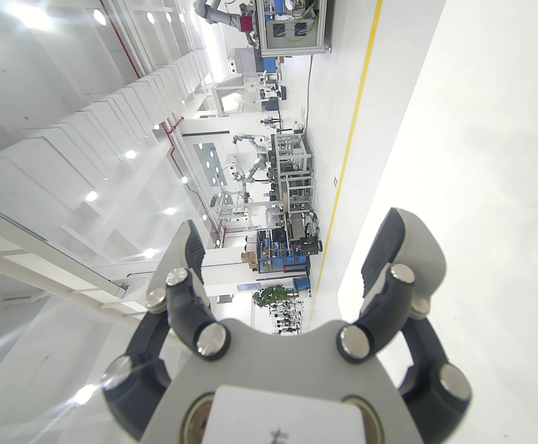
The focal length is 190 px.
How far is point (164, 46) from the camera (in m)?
3.91
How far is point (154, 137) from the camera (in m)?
4.98
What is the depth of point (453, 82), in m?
0.22
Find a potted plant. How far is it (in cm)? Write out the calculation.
Pixel: (270, 296)
Endpoints: (253, 301), (288, 289)
Size in the image = sqrt((288 - 253)^2 + (301 - 289)^2) = 37 px
True size: about 114.8 cm
Depth = focal length * true size / size in the image = 190 * 114.8 / 37 = 589.5 cm
